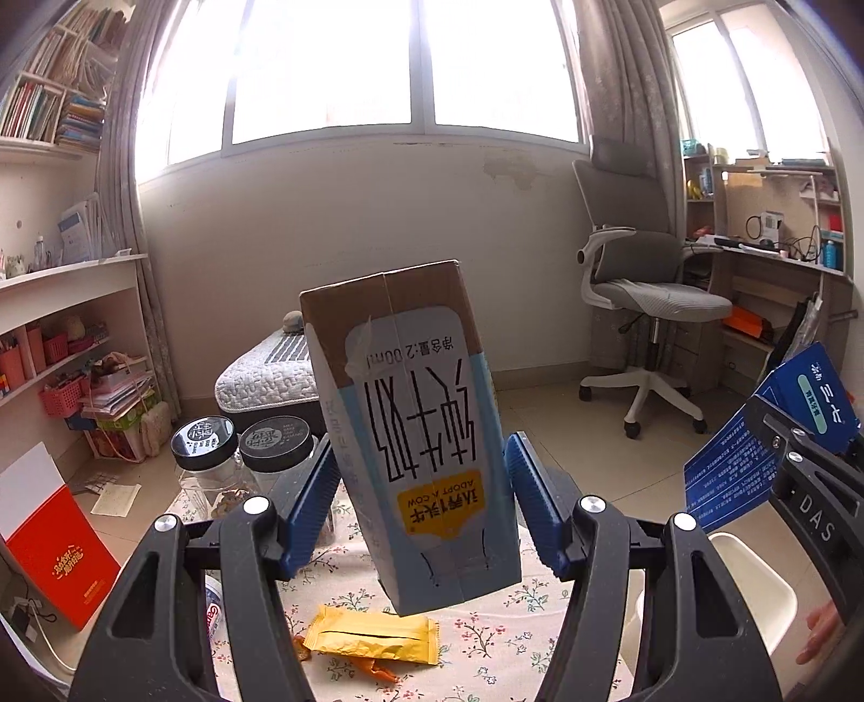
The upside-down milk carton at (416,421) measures 5.0cm across.
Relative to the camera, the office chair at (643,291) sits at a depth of 87.6cm.
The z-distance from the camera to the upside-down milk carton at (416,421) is 9.2cm.
